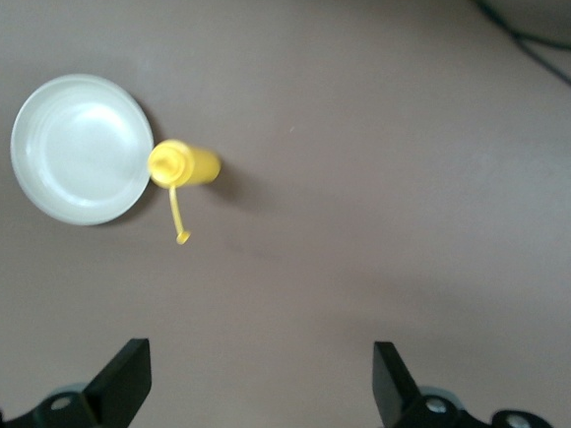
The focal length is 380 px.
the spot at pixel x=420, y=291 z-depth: 0.538m
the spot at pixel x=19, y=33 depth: 0.528m
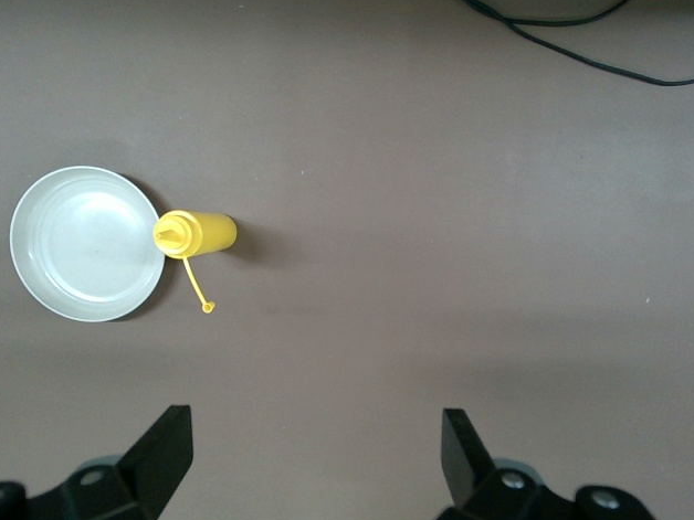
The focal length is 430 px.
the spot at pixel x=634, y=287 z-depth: 0.555m
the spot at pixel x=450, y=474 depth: 0.136m
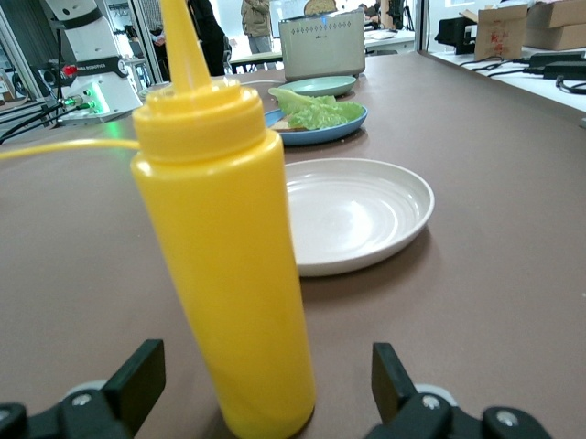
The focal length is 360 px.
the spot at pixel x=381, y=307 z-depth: 0.228m
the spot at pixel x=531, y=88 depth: 0.708m
